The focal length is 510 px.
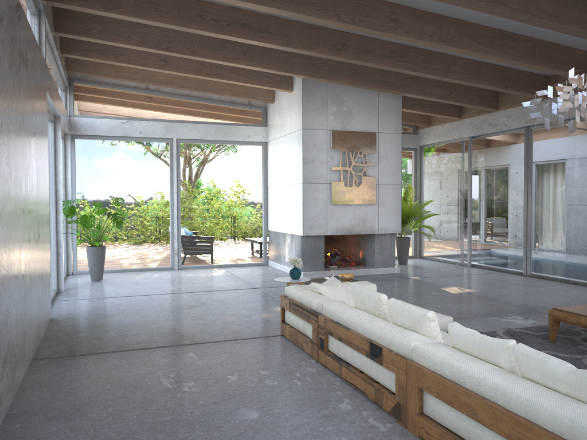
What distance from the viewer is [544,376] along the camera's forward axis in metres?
2.32

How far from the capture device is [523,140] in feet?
30.9

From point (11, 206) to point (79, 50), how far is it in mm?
5488

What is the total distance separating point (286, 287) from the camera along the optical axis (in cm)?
518

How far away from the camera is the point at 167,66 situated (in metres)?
8.66

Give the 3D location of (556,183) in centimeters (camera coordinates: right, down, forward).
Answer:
(452, -63, 873)

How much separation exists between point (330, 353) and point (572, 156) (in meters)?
6.45

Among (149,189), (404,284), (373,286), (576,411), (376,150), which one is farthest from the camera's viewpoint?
(149,189)

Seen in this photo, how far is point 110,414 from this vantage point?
3.28 m

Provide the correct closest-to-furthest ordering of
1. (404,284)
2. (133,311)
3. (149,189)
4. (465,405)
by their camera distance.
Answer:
(465,405), (133,311), (404,284), (149,189)

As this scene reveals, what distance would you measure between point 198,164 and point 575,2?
719cm

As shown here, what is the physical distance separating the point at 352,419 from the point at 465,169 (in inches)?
339

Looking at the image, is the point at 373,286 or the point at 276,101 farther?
the point at 276,101

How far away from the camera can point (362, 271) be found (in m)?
9.55

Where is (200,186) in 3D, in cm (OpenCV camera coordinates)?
(-193, -70, 1060)

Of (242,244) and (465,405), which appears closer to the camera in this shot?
(465,405)

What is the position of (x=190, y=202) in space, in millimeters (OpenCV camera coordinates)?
(-2131, -362, 10530)

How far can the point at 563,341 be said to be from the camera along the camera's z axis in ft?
16.2

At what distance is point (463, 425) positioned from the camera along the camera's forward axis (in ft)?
8.48

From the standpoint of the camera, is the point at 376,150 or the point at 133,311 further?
the point at 376,150

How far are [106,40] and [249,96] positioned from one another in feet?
11.4

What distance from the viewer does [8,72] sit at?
359 cm

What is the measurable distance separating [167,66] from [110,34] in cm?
142
